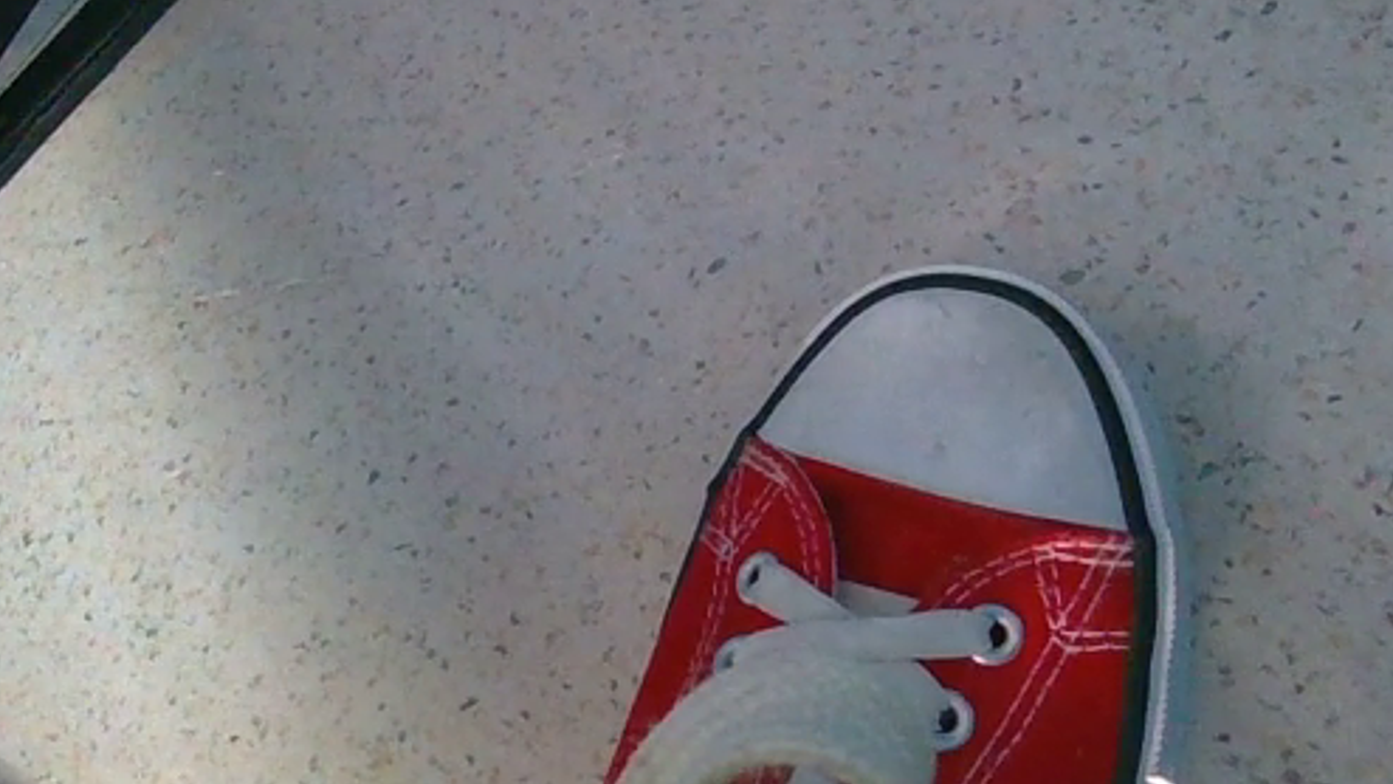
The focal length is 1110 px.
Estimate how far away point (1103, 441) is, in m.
0.176
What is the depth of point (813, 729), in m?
0.070
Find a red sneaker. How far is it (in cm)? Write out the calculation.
Position in the image: (954, 461)
Edge pixels: (707, 496), (1174, 688)
Span in pixels = √((1174 - 707)² + (688 - 496)²) = 505 px
Real span ≈ 8.3 cm
Distance = focal length × real span / span in pixels = 1110 × 8.3 / 505 = 18.2 cm
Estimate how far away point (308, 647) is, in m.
0.276
